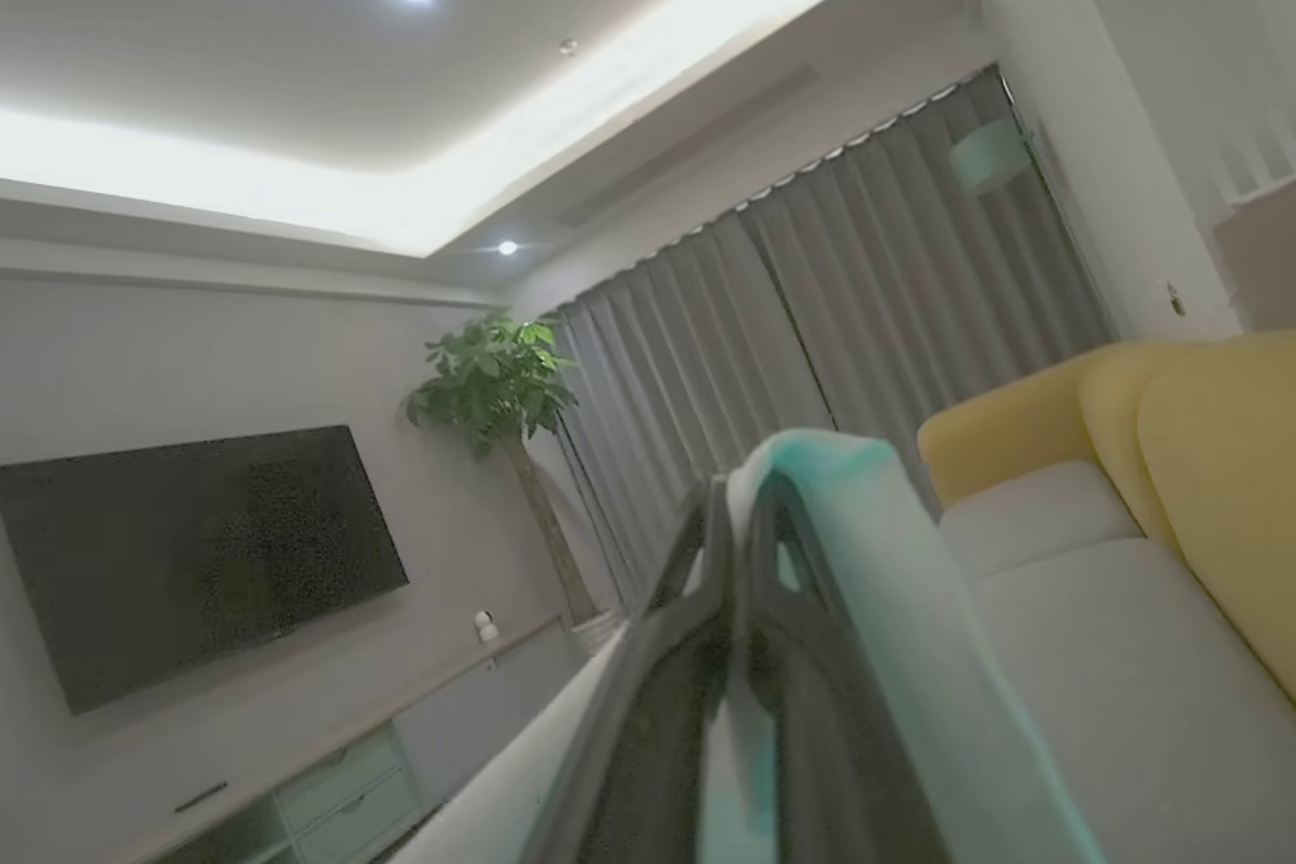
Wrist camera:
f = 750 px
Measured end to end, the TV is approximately 121 cm.
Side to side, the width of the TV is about 74 cm.
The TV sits 244 cm from the camera.
